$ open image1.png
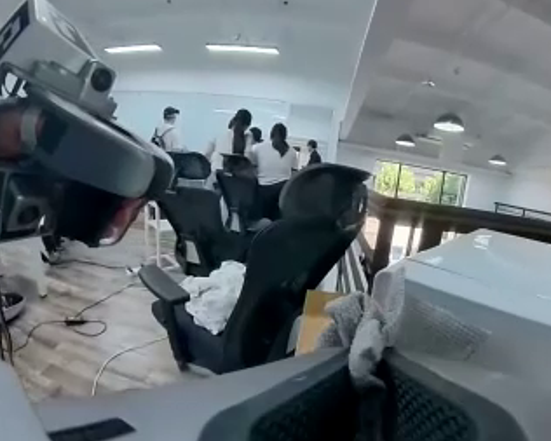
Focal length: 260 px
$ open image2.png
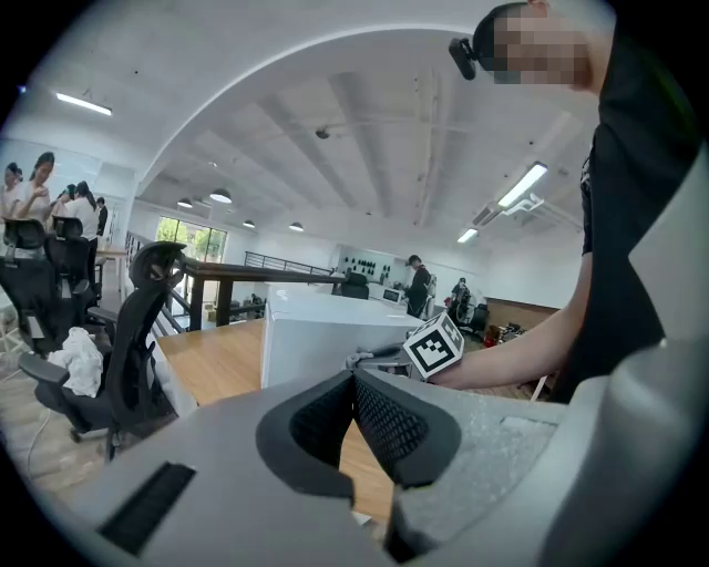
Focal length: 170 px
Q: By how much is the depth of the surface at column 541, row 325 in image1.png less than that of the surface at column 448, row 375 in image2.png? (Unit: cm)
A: 16 centimeters.
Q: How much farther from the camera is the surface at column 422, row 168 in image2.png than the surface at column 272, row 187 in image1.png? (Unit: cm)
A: 42 centimeters.
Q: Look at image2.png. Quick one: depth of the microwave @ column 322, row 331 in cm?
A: 30 centimeters.
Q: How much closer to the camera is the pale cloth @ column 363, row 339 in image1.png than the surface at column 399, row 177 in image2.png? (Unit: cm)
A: 341 centimeters.
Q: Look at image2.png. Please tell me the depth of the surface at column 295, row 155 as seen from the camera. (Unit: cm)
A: 334 centimeters.
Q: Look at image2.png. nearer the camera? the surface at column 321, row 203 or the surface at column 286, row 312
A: The surface at column 286, row 312.
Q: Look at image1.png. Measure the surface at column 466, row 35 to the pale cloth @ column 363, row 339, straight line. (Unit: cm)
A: 472 centimeters.
